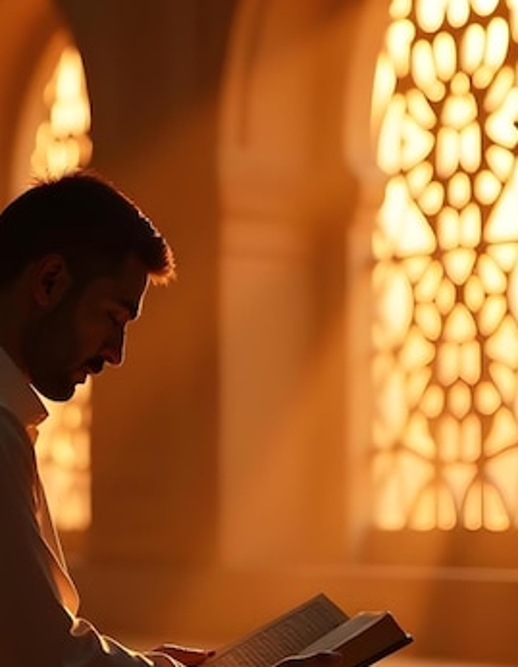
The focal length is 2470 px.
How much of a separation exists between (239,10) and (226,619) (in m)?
2.87

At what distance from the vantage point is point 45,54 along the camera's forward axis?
1443 cm

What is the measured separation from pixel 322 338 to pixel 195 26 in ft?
5.36

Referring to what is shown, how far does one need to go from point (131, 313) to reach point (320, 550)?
8.48 meters

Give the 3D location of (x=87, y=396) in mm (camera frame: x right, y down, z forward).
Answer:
(-940, 343, 13543)

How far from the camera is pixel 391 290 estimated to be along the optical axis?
38.8ft

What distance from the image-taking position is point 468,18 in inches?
442

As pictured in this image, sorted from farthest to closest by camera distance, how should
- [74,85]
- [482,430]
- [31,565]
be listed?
1. [74,85]
2. [482,430]
3. [31,565]

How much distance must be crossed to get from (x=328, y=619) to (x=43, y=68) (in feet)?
35.8

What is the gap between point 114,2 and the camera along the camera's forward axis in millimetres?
12541

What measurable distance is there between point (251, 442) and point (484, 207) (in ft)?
5.68

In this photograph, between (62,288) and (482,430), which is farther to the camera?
(482,430)

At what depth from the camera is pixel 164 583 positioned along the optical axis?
1193cm

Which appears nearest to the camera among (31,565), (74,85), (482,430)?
(31,565)

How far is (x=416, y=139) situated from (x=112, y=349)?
8108 mm

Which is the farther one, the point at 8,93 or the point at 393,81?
the point at 8,93

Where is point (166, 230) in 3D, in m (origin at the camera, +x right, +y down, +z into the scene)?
(-0.45, -0.50, 12.06)

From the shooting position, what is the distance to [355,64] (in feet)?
39.0

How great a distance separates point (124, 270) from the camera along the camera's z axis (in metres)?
3.63

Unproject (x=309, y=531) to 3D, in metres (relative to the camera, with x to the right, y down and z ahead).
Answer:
(0.25, 0.97, 12.12)

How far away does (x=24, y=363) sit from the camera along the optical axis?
12.0 feet

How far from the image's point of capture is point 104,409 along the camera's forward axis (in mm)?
12585

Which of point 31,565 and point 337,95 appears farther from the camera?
point 337,95
